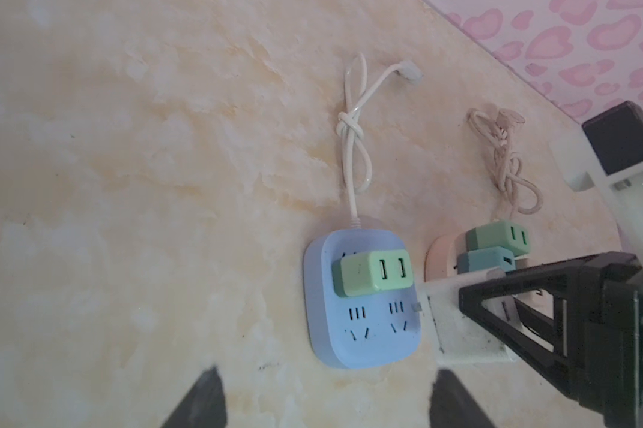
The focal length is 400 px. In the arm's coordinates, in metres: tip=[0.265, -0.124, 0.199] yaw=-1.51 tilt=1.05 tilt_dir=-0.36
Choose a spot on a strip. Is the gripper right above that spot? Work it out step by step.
Strip: pixel (344, 346)
Going straight down, the gripper lands at: (129, 382)
Gap right in the picture ≈ 0.133 m
Gap up in the picture ≈ 0.020 m
Picture right, in the arm's axes = (cos(yaw), sin(yaw)) = (cos(-1.51), sin(-1.51)) = (0.061, -0.998)
Picture up, in the arm's axes = (-sin(yaw), cos(yaw)) = (0.998, 0.061)
Move = gap right × picture right + gap up × picture up = 0.133 × (0.061, -0.998) + 0.020 × (0.998, 0.061) = (0.028, -0.132) m
New position = tip + move = (0.265, -0.124) + (0.028, -0.132) = (0.293, -0.256) m
Length of the move = √(0.028² + (-0.132)²) = 0.135 m
Lined up (within 0.02 m)? 0.135 ≥ 0.02, so no
